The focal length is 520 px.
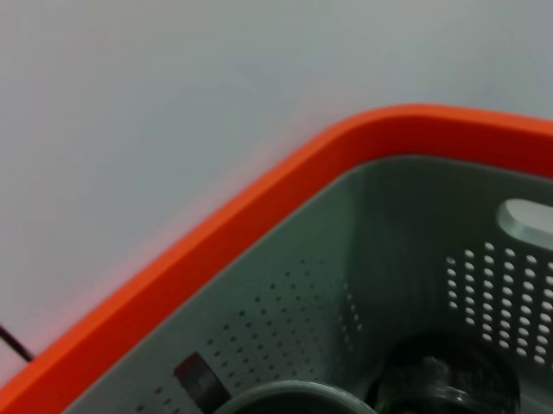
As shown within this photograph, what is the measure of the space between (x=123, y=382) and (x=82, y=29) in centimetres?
13.9

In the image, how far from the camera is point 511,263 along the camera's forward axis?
261 mm

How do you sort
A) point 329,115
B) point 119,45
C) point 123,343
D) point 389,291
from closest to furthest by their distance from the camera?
point 119,45, point 123,343, point 329,115, point 389,291

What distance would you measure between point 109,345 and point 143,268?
0.107 ft

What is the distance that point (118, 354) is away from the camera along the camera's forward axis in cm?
21.3

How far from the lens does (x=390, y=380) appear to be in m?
0.295

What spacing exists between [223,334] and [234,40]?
133 mm

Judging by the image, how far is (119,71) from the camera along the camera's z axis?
0.183 metres

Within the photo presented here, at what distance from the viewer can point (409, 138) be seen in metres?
0.247

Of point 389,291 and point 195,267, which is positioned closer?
point 195,267

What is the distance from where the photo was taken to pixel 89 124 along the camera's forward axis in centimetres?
18.3

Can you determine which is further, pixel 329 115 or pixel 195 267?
pixel 329 115

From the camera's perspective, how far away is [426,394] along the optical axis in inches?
10.69

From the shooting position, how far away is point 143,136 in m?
0.198

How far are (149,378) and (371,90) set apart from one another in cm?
17.8

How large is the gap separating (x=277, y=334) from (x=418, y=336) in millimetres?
86

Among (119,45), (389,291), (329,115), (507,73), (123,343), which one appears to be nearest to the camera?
(119,45)

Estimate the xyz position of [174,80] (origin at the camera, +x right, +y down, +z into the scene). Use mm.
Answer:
(-36, -49, 198)

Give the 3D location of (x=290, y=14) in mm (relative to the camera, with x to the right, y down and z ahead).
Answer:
(8, -83, 223)

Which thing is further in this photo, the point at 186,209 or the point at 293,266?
the point at 293,266

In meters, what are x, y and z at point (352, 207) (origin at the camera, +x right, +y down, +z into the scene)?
(0.042, -0.002, 0.270)

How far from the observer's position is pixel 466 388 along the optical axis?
0.887 ft

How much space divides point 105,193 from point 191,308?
0.065 m
